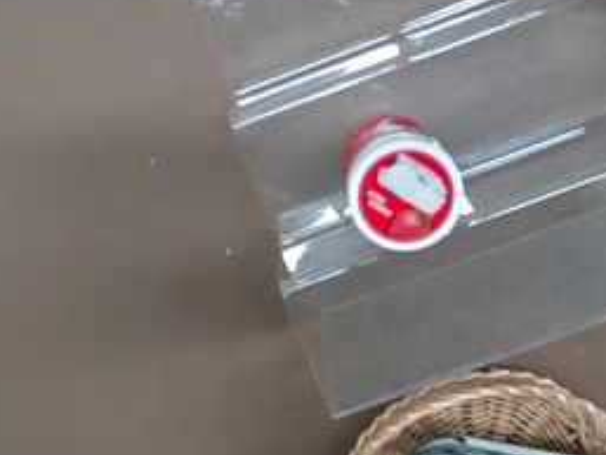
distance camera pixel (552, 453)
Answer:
~59.4 cm.
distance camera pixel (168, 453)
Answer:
~64.9 cm.
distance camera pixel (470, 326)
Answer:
~49.7 cm.
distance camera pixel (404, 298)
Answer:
~49.9 cm.
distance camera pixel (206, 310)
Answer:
~61.9 cm.
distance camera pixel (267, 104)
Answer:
~57.6 cm.
